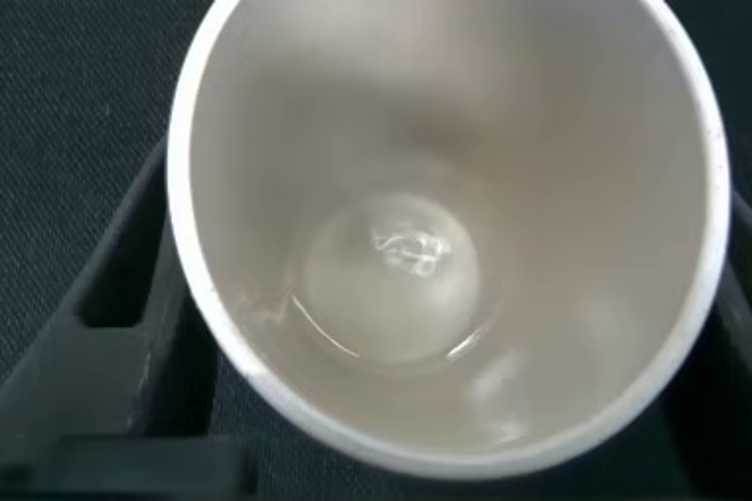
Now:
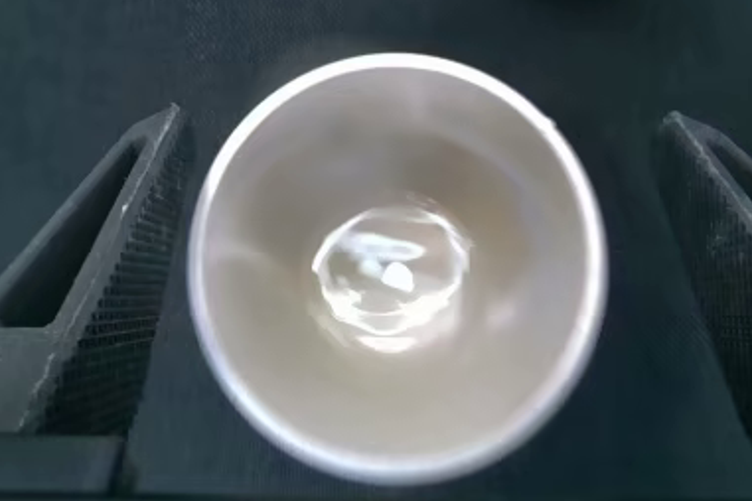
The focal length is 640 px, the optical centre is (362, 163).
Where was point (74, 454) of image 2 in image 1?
on the gripper
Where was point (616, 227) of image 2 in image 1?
hidden
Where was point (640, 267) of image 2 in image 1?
hidden
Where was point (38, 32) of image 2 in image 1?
out of view
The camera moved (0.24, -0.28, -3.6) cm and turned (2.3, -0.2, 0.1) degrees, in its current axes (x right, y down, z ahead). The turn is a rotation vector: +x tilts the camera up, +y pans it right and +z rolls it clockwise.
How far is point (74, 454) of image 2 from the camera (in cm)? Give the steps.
Same point in image 1: it moves with the camera, so can't triangulate
Depth ≈ 6.2 cm
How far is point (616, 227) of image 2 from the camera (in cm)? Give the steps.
Same point in image 1: hidden, so can't triangulate
Depth ≈ 22.1 cm
